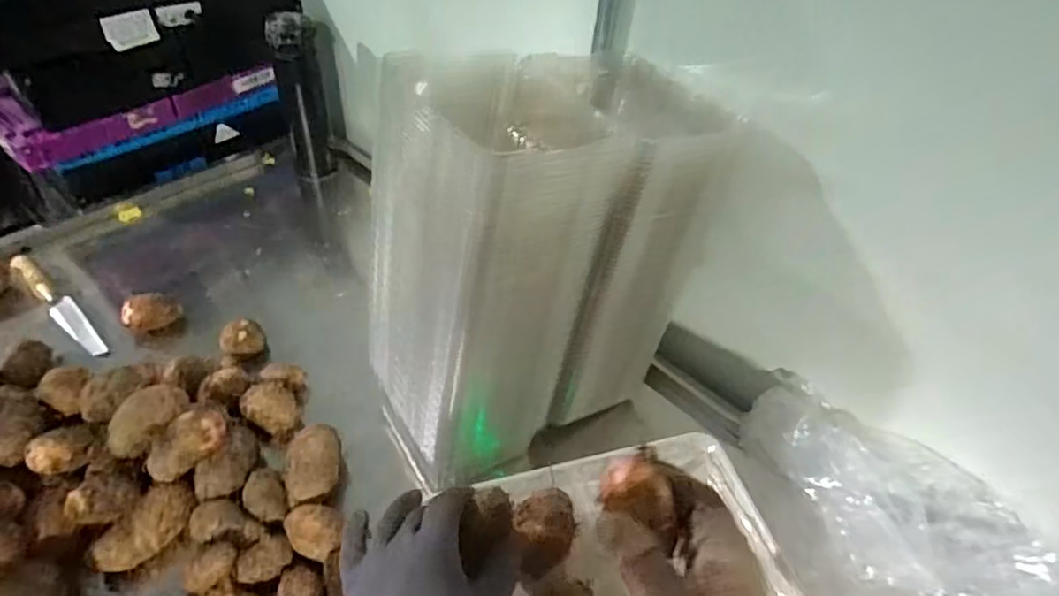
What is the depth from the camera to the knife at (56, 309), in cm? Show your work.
Opposite edges: (15, 255), (103, 356)
True size across the view: about 16.1 cm
Size in the image = sqrt((103 - 15)^2 + (356 - 255)^2) = 134 px
Focal length: about 620 px
Distance = focal length * true size / size in the image = 620 * 16.1 / 134 = 74.5 cm
